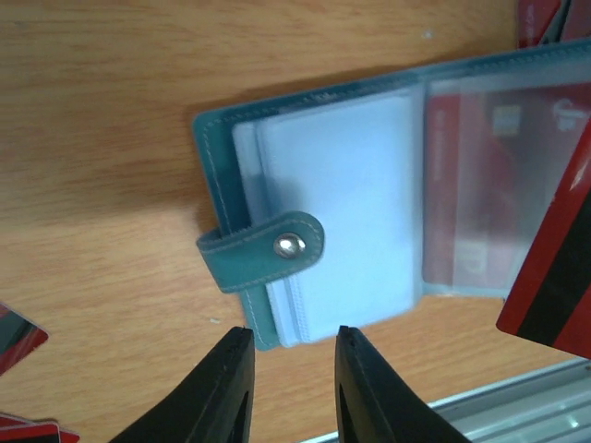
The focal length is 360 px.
lens-to-point x=478, y=327 distance:
20.1cm
point x=264, y=193 depth:
12.2cm
direct distance point x=478, y=327–point x=228, y=58:
18.9cm
depth reading for point x=458, y=94:
12.7cm
estimated depth of point x=276, y=232:
11.3cm
point x=276, y=232 → point x=517, y=136 length:
9.2cm
